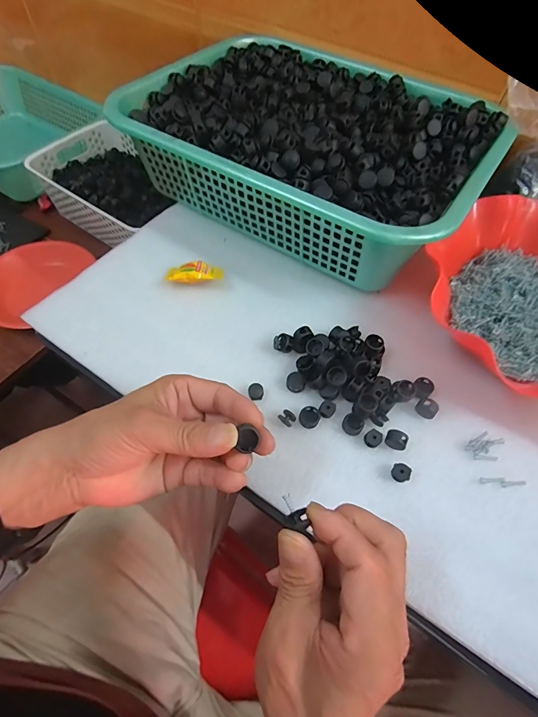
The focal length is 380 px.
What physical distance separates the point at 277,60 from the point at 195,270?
1.041ft

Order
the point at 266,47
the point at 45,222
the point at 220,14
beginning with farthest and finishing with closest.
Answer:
the point at 45,222 > the point at 220,14 > the point at 266,47

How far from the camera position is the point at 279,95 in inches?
17.69

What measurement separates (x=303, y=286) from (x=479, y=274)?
17.6cm

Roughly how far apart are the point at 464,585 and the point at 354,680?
5.25 inches

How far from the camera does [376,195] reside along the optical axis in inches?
13.79

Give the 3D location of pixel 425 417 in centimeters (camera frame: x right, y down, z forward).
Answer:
(13.2, 5.0, 31.9)

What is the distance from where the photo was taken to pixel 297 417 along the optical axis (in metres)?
0.32

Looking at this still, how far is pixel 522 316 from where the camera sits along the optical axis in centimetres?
35.4

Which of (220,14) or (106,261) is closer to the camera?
(106,261)

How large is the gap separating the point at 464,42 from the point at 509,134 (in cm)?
11.8

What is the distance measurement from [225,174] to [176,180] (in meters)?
0.09

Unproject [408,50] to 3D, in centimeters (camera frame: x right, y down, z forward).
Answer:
(16.4, -36.3, 44.5)

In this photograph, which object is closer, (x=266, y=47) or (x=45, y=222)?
(x=266, y=47)

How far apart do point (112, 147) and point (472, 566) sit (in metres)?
0.93

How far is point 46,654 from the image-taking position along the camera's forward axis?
34.6 cm

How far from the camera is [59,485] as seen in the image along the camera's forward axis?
0.25 m

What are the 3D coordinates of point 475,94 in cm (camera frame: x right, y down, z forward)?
(23.8, -30.4, 43.6)

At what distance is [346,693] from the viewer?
167mm

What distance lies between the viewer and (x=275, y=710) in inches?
7.25

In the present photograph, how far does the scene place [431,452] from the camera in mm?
309

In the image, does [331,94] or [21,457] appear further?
[331,94]

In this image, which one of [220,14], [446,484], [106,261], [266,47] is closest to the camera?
[446,484]
